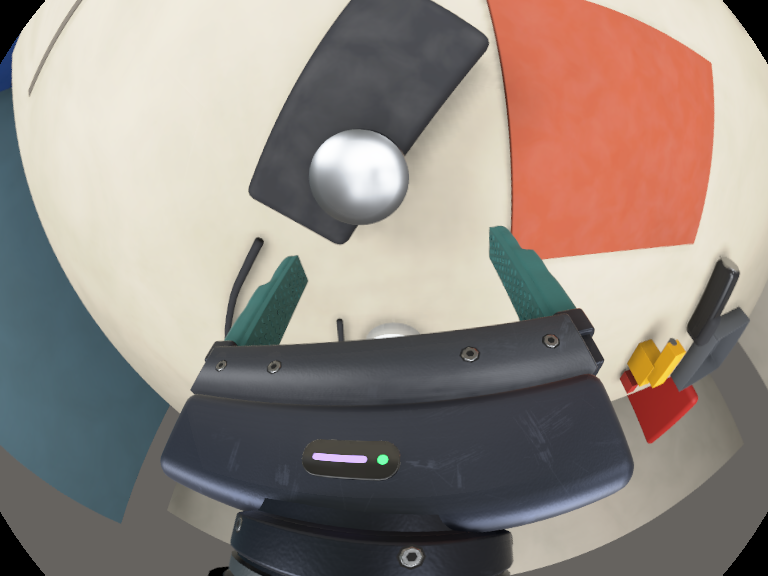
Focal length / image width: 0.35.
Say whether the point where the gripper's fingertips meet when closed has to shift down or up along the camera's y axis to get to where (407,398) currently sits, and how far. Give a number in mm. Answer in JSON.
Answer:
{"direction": "down", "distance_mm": 42}

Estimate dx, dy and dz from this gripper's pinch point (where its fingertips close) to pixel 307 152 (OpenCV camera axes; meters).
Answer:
(-0.077, -0.109, 0.073)

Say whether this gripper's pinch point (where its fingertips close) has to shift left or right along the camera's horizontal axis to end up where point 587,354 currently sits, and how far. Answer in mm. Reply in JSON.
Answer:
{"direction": "right", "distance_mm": 43}

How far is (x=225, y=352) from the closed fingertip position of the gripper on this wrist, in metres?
0.103

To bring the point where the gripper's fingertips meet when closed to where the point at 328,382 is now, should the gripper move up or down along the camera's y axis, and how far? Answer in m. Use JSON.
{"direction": "down", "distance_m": 0.041}

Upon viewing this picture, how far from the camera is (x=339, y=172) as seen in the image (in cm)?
21.3

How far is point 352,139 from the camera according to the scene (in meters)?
0.197

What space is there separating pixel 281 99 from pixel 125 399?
1930mm

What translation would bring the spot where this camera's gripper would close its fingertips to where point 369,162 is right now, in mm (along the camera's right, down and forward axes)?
(-17, -86, 56)

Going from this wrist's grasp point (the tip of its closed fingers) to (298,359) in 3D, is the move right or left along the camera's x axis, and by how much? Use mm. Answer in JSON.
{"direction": "left", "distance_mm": 28}

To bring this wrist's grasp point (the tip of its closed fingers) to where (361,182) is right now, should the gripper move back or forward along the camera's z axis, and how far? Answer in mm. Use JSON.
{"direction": "forward", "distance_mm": 67}

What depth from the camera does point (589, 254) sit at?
357 millimetres

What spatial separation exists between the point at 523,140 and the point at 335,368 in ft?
1.124

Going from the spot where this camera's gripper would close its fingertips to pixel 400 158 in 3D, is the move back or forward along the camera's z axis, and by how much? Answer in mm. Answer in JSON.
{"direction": "forward", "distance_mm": 56}

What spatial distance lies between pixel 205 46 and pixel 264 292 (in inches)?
15.36

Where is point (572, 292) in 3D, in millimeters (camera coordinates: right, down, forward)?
(344, 8, 405)

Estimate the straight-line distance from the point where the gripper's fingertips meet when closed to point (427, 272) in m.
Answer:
0.259

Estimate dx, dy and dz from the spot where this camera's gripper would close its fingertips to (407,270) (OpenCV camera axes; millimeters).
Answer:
(31, -7, 252)

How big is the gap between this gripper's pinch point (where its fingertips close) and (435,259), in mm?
248

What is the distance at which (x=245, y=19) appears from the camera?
0.185 meters
